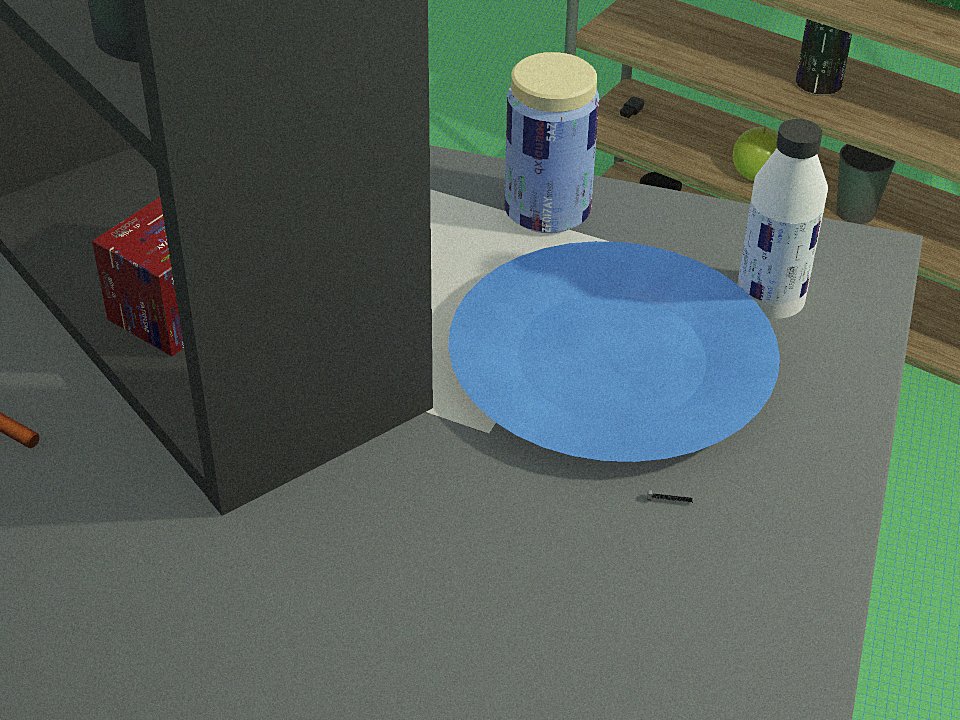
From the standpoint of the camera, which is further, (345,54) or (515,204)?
(515,204)

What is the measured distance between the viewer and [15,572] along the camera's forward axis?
953mm

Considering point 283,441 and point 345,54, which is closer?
point 345,54

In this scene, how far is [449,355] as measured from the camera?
110.6 cm

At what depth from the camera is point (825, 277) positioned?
117.8 cm

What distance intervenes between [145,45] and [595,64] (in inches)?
86.59

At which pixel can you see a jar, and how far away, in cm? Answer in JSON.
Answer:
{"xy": [550, 142], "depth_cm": 114.9}

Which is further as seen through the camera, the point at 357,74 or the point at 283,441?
the point at 283,441

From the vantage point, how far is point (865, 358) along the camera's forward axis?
1109 mm

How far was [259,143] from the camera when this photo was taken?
2.738 ft

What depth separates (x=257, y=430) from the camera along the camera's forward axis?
0.96 metres

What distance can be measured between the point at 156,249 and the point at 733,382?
0.41 m

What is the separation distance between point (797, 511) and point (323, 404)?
0.32m

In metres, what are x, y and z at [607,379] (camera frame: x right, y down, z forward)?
(0.090, 0.014, 1.083)

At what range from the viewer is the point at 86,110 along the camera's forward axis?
47.86 inches

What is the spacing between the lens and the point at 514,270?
115.6 centimetres

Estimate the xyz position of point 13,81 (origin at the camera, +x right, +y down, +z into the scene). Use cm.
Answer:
(-35.4, -21.1, 116.1)

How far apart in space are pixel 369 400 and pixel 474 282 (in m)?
0.19
